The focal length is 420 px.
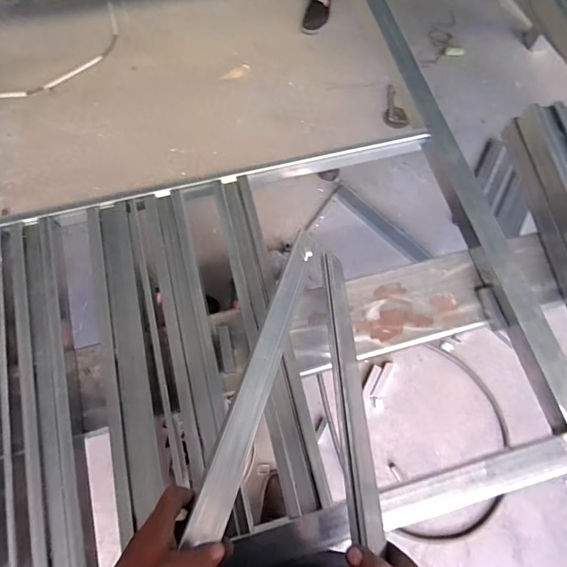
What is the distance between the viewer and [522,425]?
1378mm

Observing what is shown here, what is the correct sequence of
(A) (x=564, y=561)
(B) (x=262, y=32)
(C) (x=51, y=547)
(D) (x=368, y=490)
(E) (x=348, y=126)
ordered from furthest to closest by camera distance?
(B) (x=262, y=32), (E) (x=348, y=126), (A) (x=564, y=561), (C) (x=51, y=547), (D) (x=368, y=490)

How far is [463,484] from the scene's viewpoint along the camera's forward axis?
2.079 ft

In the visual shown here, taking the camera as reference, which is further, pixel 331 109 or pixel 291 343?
pixel 331 109

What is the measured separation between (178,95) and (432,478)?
1757 mm

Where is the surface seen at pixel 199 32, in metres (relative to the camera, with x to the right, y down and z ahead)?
(-0.404, -1.205, 2.031)

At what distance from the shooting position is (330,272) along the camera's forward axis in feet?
2.48

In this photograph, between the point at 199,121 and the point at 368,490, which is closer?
the point at 368,490

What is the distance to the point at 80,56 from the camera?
6.174ft

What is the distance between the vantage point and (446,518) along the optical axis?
1.22 meters

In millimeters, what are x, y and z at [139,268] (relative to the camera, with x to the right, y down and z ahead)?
(-255, -27, 747)

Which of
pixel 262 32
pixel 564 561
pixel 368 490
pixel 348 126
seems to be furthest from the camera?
pixel 262 32

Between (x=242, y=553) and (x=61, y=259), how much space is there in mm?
569

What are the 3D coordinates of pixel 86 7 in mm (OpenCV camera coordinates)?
(-931, -1303, 1996)

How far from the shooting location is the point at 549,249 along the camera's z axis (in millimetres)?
816

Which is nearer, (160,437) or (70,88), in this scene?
(160,437)

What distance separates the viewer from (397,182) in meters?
1.69

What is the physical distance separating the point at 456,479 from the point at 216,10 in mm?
2294

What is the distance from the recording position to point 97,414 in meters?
0.69

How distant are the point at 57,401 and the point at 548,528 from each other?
1.39m

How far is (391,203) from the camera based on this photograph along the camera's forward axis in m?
1.73

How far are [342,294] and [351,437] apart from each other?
26.9 cm

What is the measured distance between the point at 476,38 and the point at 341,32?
0.62m
